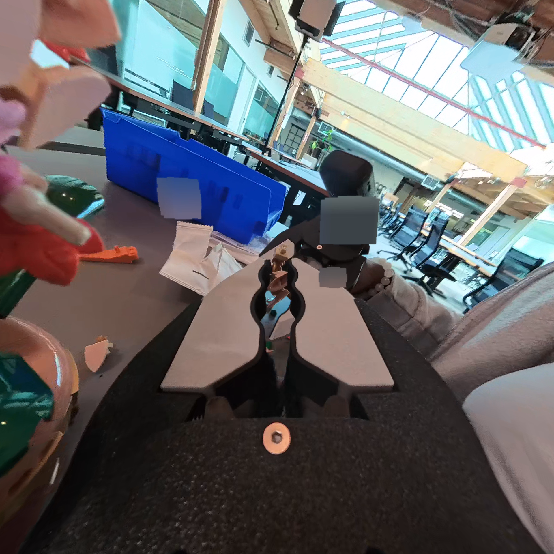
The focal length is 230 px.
the spot at pixel (501, 118) depth estimate: 475.6 centimeters.
the spot at pixel (90, 307) camera depth: 18.6 centimeters.
distance between the spot at pixel (91, 191) and the spot at pixel (52, 496): 14.0 centimeters.
far object the spot at pixel (52, 496) vs the spot at pixel (136, 299): The spot at pixel (136, 299).
the spot at pixel (91, 191) camera distance: 11.6 centimeters.
the spot at pixel (305, 213) depth value: 212.7 centimeters.
the spot at pixel (134, 12) depth (from camera): 378.5 centimeters.
